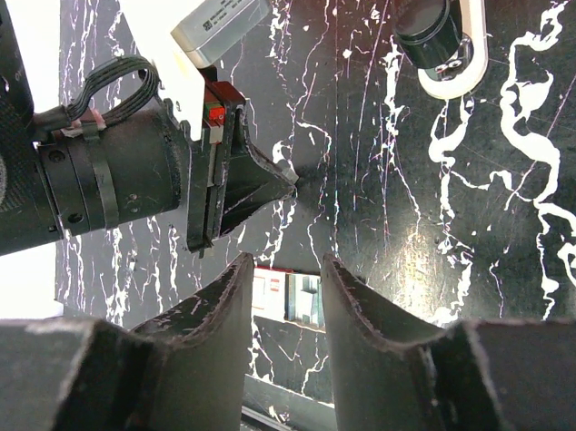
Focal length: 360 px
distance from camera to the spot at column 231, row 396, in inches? 3.5 inches
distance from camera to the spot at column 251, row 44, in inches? 12.7 inches
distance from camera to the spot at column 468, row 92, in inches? 8.0 inches
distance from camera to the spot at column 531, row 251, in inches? 7.1 inches
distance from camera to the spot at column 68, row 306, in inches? 23.2 inches
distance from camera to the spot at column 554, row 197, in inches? 6.9 inches
